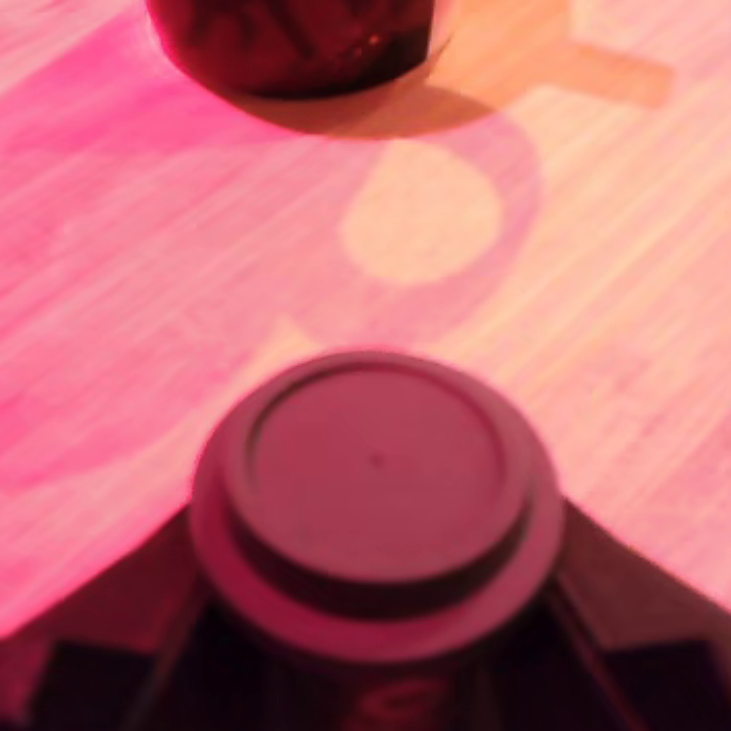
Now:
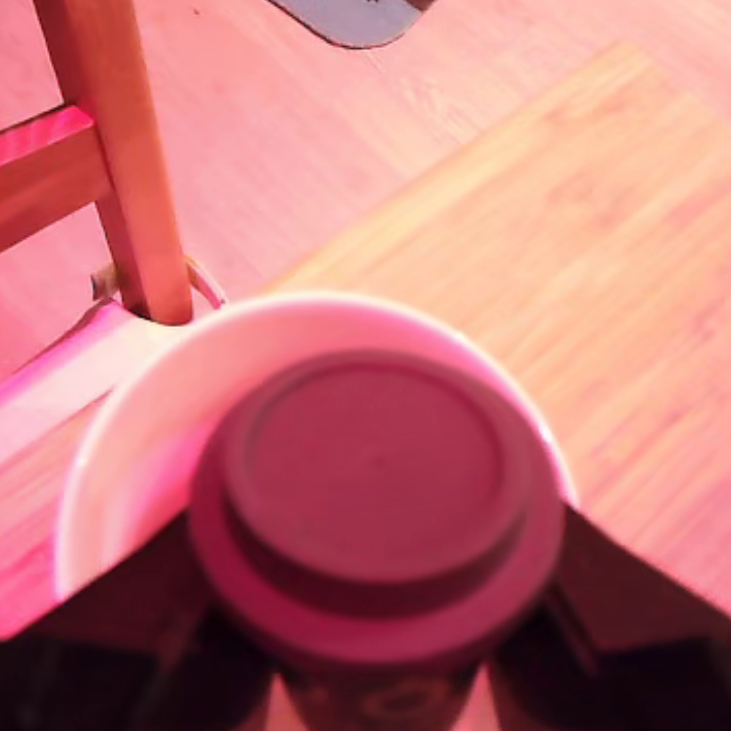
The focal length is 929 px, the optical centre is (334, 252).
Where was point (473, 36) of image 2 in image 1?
hidden
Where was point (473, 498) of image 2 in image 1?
on the gripper
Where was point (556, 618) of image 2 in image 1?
on the gripper
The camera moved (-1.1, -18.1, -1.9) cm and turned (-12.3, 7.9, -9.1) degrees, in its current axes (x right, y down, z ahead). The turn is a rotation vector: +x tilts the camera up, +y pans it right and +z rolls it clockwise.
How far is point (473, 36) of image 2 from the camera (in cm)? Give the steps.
Same point in image 1: hidden, so can't triangulate
Depth ≈ 127.4 cm
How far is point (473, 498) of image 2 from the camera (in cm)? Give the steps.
Same point in image 1: it moves with the camera, so can't triangulate
Depth ≈ 7.7 cm
